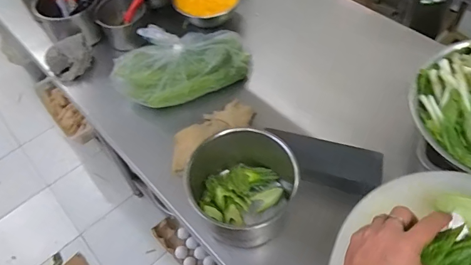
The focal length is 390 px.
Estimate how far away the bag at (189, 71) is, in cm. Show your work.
Edge pixels: (114, 64), (249, 73)
True span ≈ 29.6 cm
Apparent span = √((249 − 114)² + (73 − 64)²) = 135 px
Distance from the camera = focal length × true span ÷ apparent span = 390 × 29.6 ÷ 135 = 85.5 cm
